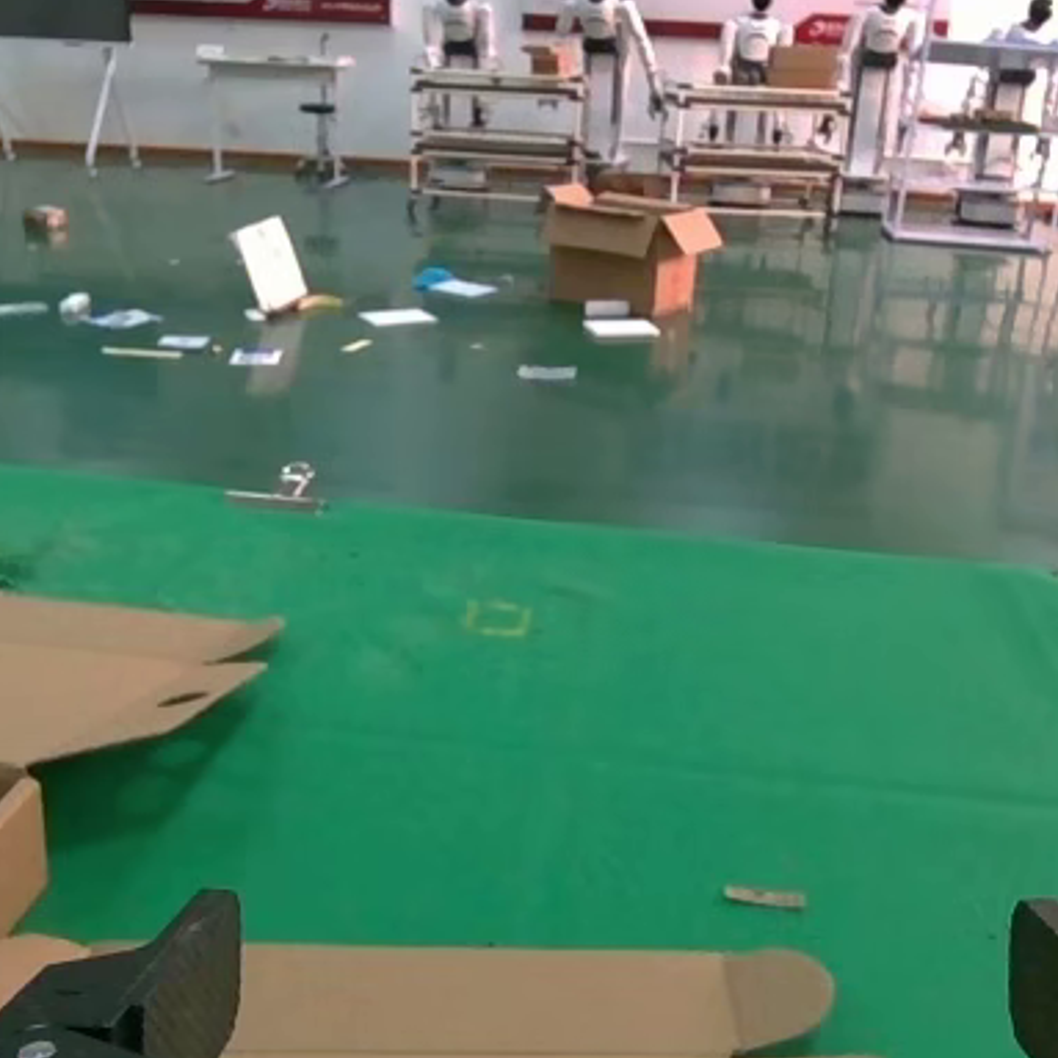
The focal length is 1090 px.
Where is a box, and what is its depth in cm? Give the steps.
Position in the image: (625, 247)
Opposite edges: (545, 239), (694, 265)
Apparent size = √((694 - 545)² + (265 - 239)²) = 151 px
True size ≈ 61.8 cm
Distance = focal length × true size / apparent size = 1090 × 61.8 / 151 = 446.1 cm
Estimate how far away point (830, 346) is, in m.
4.021
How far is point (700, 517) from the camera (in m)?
2.758
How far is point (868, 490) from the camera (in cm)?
293.7
